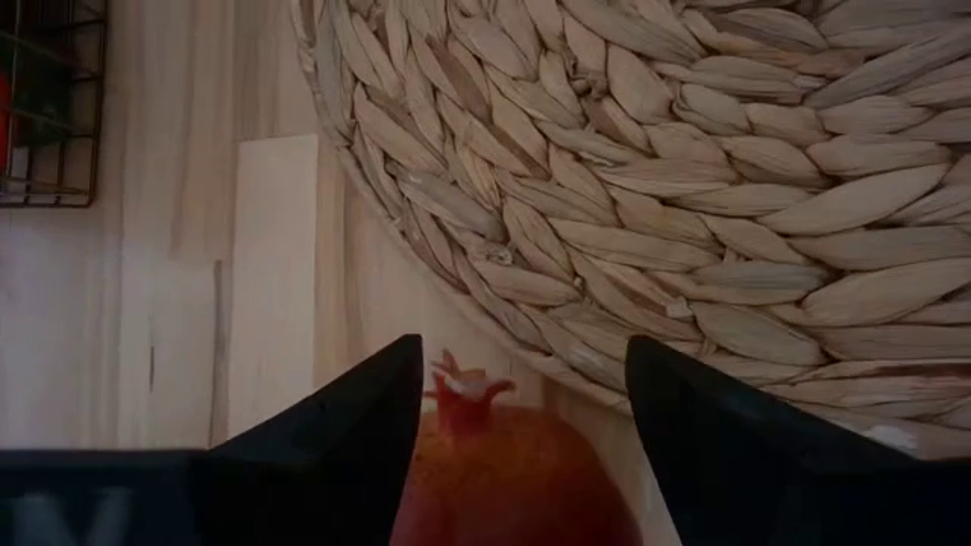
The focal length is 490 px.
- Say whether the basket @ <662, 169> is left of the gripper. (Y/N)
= N.
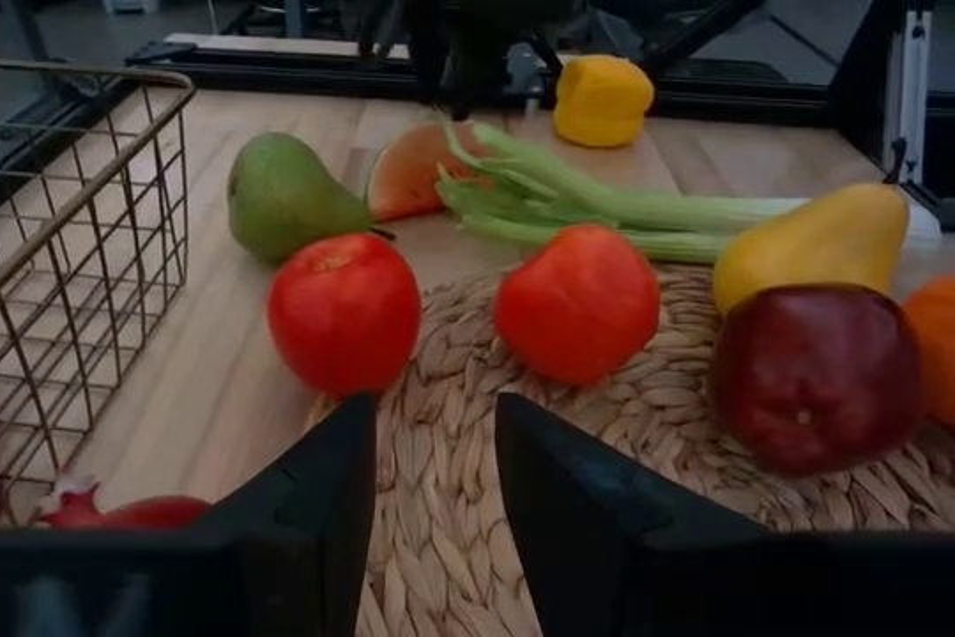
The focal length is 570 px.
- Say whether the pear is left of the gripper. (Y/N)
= Y.
